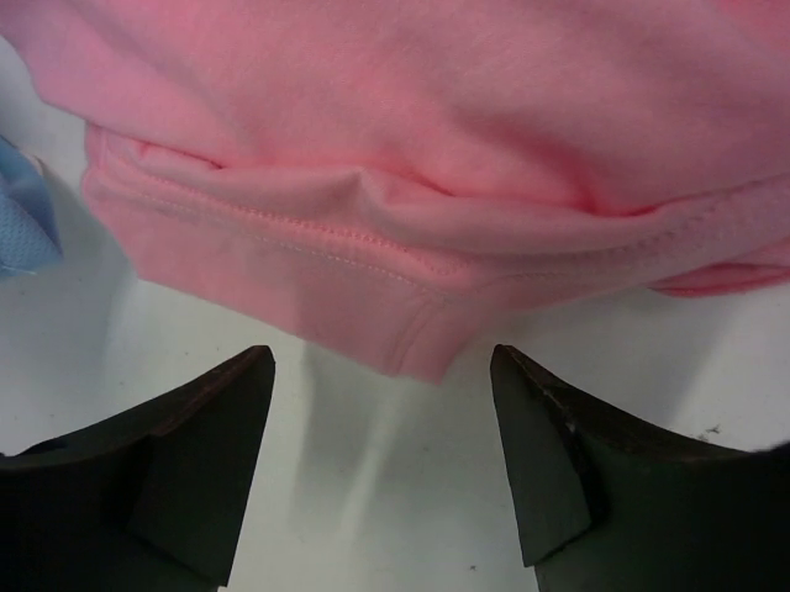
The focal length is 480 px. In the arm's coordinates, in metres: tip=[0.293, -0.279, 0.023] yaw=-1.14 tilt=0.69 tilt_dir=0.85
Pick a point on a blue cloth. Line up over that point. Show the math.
Blue cloth: at (29, 233)
Where the gripper would land: (381, 353)
Gap right in the picture: about -0.104 m
Gap up in the picture: about 0.038 m
Picture right, in the arm's axes = (cos(yaw), sin(yaw)) = (cos(-1.14), sin(-1.14)) = (0.418, -0.909)
Picture up, in the arm's axes = (-sin(yaw), cos(yaw)) = (0.909, 0.418)
Move = gap right * picture right + gap up * picture up = -0.104 * (0.418, -0.909) + 0.038 * (0.909, 0.418) = (-0.009, 0.110) m
Target = tip + move = (0.293, -0.279) + (-0.009, 0.110) = (0.284, -0.169) m
Length of the move = sqrt((-0.009)^2 + 0.110^2) = 0.110 m
Lined up already (within 0.02 m)? 0.110 >= 0.02, so no
